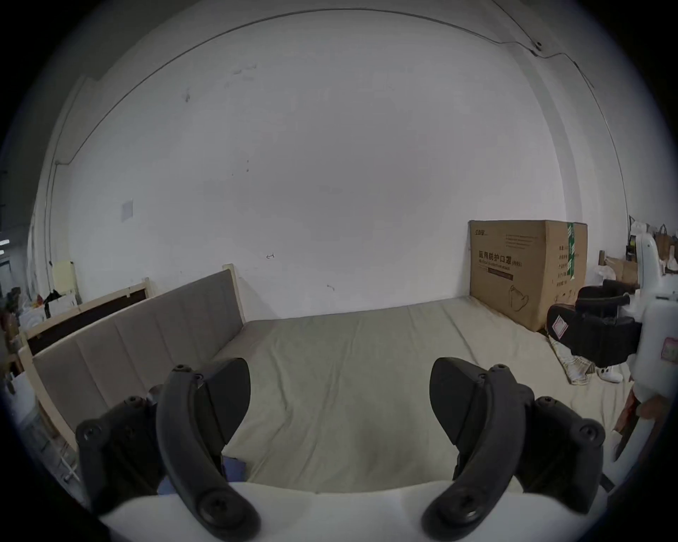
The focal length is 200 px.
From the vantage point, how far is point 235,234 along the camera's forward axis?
43.23 inches

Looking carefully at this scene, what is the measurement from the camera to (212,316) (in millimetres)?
835

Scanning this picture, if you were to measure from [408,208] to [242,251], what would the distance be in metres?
1.01

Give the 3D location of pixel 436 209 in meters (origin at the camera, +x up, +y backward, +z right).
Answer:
(0.378, -1.080, 0.584)

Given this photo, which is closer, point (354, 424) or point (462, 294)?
point (354, 424)

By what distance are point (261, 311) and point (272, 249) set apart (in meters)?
0.40

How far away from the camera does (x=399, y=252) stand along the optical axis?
1130 mm

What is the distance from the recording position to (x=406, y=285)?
3.833 ft

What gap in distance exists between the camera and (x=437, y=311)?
101.2 cm

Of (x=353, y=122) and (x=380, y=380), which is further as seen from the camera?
(x=353, y=122)

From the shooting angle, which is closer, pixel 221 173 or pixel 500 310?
pixel 500 310

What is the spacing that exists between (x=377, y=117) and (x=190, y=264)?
153.2 cm

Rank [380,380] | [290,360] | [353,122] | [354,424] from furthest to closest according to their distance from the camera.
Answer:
[353,122] > [290,360] > [380,380] > [354,424]

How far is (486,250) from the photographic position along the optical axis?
970 millimetres

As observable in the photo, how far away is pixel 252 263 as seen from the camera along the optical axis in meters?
1.13

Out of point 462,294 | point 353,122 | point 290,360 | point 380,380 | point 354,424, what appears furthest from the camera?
point 462,294

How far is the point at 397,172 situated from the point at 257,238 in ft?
2.95

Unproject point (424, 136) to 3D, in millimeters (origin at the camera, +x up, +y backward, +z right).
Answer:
(842, -986, 527)

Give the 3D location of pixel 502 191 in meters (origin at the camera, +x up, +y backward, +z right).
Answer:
(0.564, -1.021, 1.137)

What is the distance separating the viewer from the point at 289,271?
1.15 m

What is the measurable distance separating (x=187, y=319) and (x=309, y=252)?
721mm

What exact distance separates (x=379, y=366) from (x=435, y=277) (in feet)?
2.47

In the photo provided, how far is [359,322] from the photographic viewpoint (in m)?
1.03
